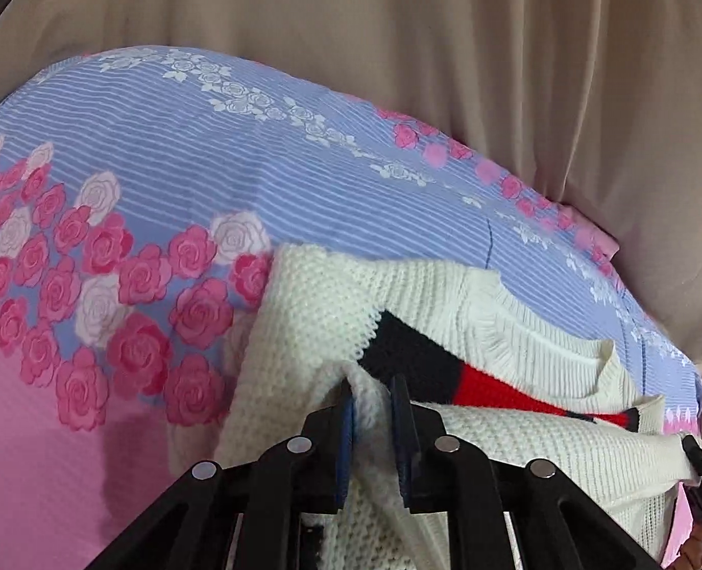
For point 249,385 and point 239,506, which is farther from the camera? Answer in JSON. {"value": "point 249,385"}
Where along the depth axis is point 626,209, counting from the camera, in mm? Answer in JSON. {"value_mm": 319}
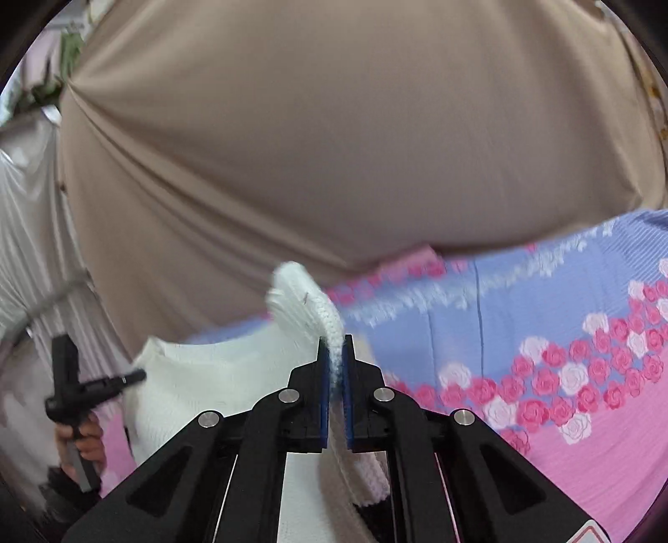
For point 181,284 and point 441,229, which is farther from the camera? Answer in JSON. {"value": "point 181,284"}
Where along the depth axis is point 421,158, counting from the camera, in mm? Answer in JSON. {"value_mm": 337}
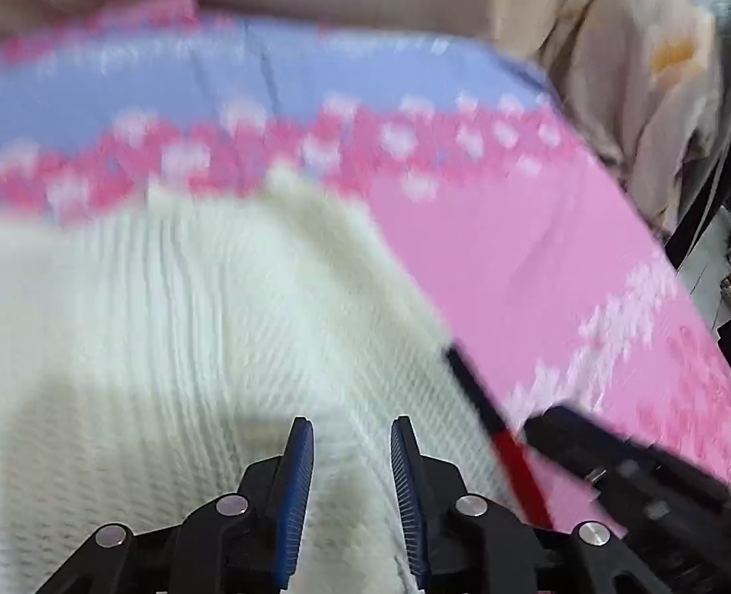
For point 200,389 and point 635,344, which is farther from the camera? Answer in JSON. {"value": "point 635,344"}
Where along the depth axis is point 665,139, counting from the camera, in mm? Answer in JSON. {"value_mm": 495}
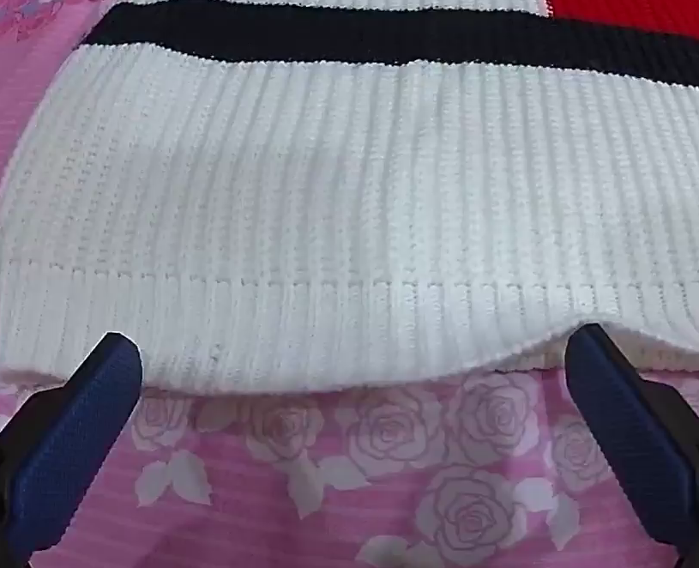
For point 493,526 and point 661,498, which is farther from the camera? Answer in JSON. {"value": "point 493,526"}
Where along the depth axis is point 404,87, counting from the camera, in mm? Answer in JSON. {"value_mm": 179}
